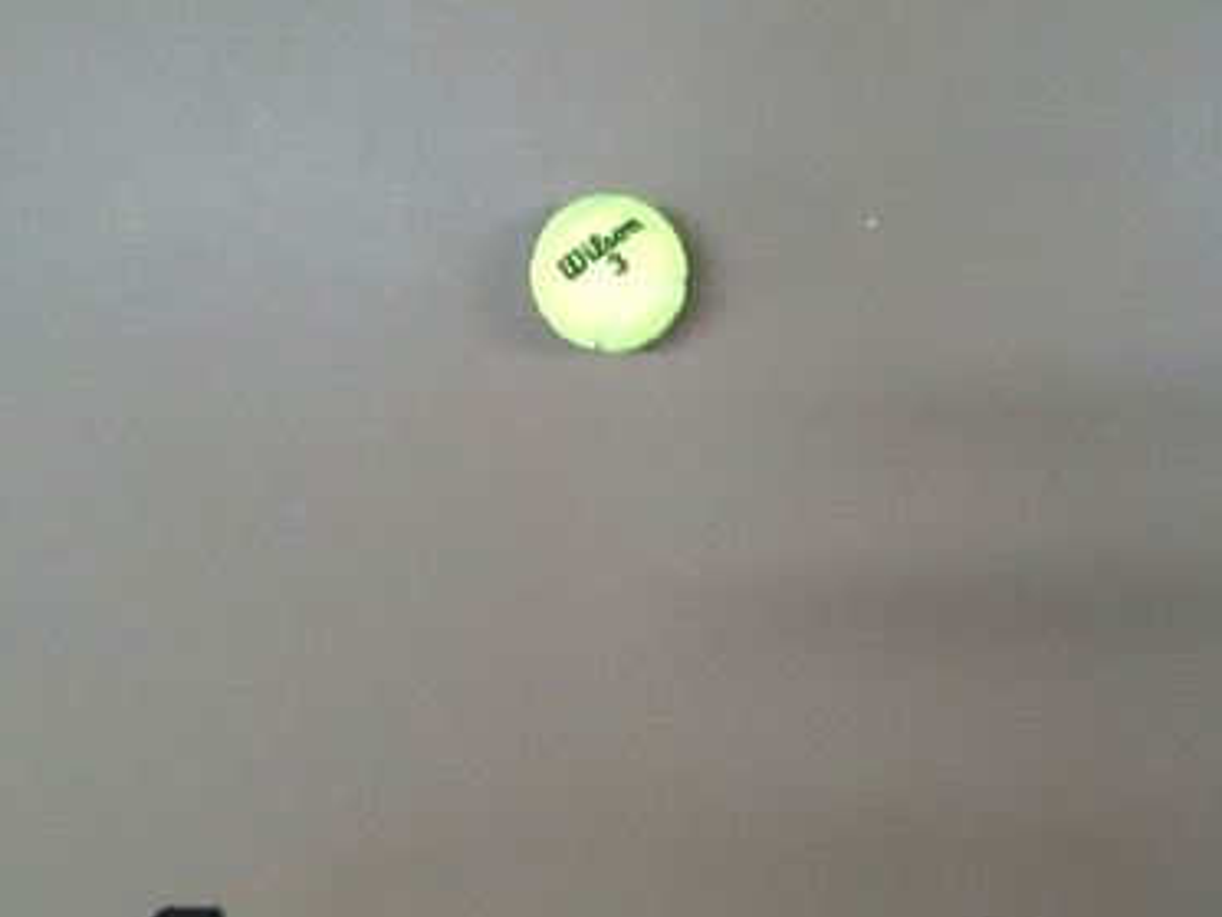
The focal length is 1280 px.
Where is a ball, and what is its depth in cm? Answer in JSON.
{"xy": [612, 264], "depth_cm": 53.7}
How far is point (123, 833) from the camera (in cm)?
65.7
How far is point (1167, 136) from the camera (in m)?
0.583
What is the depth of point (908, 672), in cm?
63.3
